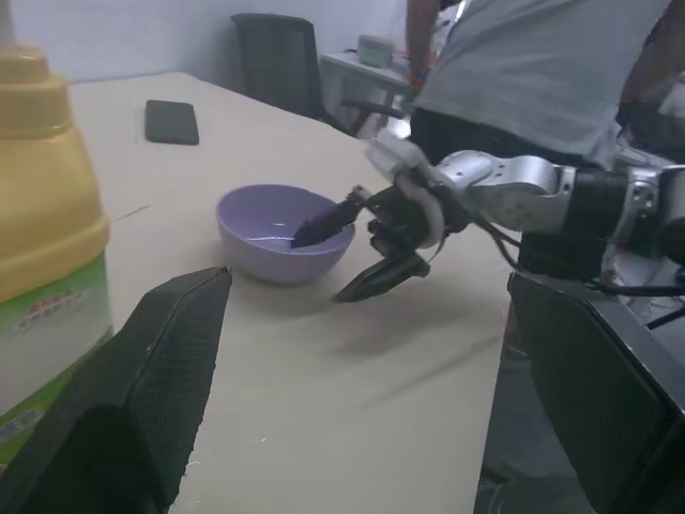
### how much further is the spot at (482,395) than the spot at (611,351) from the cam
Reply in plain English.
10.8 in farther.

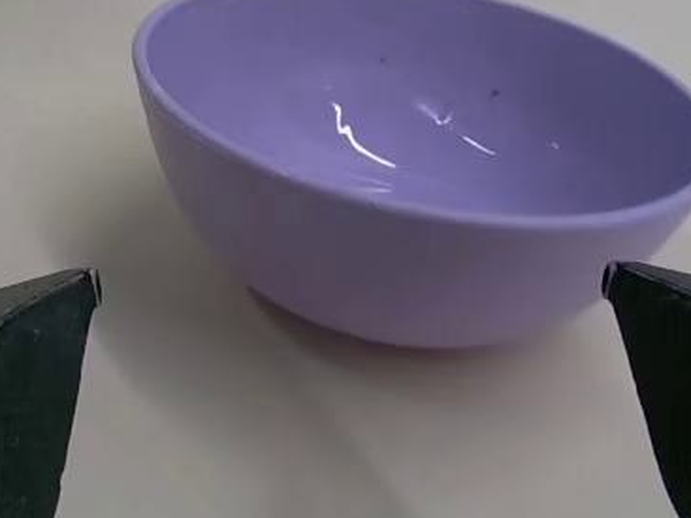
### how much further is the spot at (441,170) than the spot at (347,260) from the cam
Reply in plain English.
3.7 in farther.

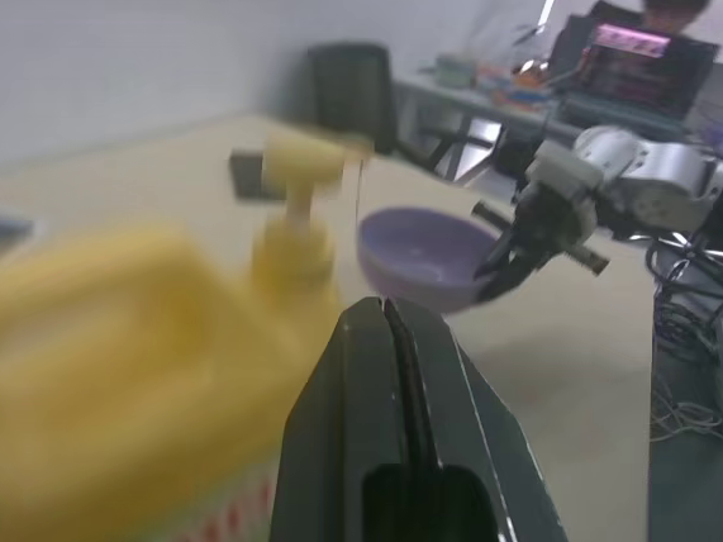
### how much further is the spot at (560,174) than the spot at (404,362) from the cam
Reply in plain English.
11.7 in farther.

